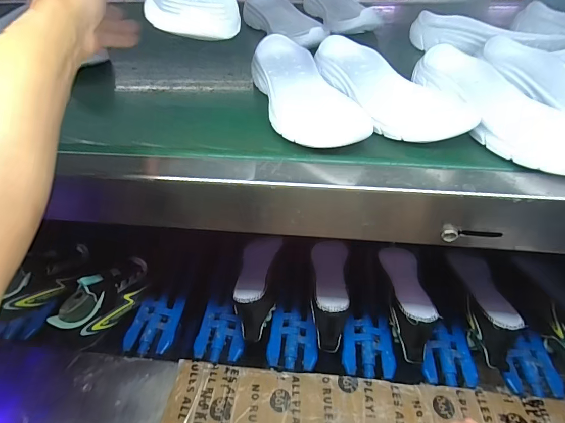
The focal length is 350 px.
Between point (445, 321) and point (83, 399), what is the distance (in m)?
0.689

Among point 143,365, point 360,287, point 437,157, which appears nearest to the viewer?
point 437,157

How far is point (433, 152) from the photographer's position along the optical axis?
0.379m

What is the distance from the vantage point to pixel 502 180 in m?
0.340

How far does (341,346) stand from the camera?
0.652 metres

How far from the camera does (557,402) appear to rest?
561mm

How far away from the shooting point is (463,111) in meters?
0.397

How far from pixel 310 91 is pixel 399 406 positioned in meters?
0.494

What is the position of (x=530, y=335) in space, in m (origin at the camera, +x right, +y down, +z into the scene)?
(0.480, 0.240, 0.668)

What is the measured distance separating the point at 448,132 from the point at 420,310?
0.339m

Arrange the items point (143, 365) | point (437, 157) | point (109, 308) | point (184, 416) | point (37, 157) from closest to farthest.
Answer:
point (37, 157) < point (437, 157) < point (184, 416) < point (143, 365) < point (109, 308)

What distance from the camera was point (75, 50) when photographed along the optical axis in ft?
1.045

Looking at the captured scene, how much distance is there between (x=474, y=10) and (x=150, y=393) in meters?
1.450

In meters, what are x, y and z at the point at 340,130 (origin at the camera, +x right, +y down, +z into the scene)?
(0.064, -0.089, 0.381)

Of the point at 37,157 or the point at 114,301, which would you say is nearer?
the point at 37,157

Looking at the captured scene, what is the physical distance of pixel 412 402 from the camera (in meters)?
0.548

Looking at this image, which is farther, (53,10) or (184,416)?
(184,416)

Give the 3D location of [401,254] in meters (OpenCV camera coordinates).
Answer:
(0.254, 0.091, 0.737)

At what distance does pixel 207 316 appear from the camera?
70.8 cm

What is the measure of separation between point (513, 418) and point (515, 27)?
0.656 metres

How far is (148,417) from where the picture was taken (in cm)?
54.6

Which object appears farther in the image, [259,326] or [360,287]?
[360,287]

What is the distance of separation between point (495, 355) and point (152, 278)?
2.319 feet
